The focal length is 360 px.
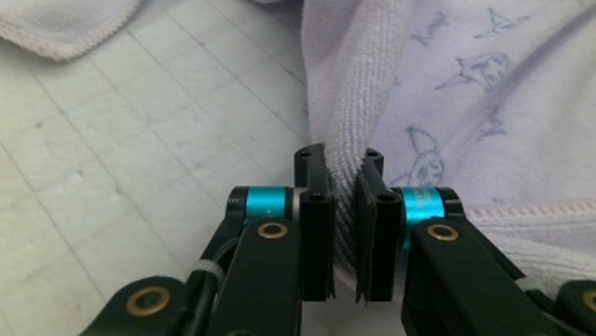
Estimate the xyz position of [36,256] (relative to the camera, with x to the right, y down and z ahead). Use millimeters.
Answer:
(-73, 25, 100)

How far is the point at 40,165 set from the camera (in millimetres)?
114

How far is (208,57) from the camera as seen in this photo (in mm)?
147

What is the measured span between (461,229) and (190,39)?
5.16 inches

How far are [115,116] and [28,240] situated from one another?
4.8cm

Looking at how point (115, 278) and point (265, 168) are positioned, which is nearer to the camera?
point (115, 278)

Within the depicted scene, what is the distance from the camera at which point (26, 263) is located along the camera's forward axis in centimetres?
9.9

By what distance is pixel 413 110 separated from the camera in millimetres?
128

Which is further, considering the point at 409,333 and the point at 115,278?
the point at 115,278

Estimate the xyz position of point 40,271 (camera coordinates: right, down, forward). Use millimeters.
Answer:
(-71, 29, 98)

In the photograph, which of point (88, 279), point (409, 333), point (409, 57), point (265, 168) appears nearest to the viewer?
point (409, 333)

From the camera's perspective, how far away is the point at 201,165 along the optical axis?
12.1cm

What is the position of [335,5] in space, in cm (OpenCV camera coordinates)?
(1.3, -5.6, 12.0)

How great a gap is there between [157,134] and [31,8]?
3.16 inches

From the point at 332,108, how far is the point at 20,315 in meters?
0.099

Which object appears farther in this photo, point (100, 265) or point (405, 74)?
point (405, 74)

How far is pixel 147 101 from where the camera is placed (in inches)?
5.19

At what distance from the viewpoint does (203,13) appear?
0.160 metres

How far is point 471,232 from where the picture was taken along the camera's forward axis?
0.229 ft

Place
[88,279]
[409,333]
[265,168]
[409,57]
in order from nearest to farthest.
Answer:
[409,333] < [88,279] < [265,168] < [409,57]

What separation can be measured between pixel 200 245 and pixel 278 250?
49 mm

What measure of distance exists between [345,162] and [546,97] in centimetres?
11.3

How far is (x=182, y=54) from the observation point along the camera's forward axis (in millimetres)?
146
